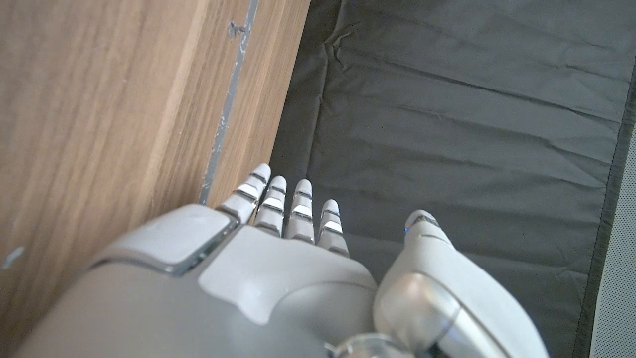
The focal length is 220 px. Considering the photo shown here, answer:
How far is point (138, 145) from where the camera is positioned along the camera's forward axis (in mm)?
138

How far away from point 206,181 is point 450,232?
53.5cm

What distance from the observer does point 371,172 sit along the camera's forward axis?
51.8 cm

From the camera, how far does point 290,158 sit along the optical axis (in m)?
0.506

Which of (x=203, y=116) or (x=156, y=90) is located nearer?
(x=156, y=90)

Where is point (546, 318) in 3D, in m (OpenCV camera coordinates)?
(0.553, 0.300, 0.545)

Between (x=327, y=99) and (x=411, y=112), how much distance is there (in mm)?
203

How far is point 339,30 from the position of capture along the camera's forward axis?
0.523 metres

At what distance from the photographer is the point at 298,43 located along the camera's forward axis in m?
0.513

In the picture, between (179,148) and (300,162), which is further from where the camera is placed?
(300,162)

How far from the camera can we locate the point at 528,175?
0.543 meters

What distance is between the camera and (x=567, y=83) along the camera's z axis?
54.8cm

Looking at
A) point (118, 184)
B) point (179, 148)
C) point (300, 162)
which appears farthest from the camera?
point (300, 162)

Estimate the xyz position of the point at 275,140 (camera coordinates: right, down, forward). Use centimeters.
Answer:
(-10.6, -9.8, 50.6)

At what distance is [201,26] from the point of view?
0.170 metres

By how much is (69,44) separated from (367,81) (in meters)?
0.509

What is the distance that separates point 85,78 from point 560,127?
2.744 feet

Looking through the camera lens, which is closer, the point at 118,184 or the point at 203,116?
the point at 118,184

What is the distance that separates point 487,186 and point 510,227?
0.359 feet

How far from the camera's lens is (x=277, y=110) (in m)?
0.468

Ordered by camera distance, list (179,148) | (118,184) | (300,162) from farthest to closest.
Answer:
(300,162)
(179,148)
(118,184)

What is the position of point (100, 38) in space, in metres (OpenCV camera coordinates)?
(-0.103, -0.064, 0.103)

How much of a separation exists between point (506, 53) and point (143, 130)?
0.740 meters
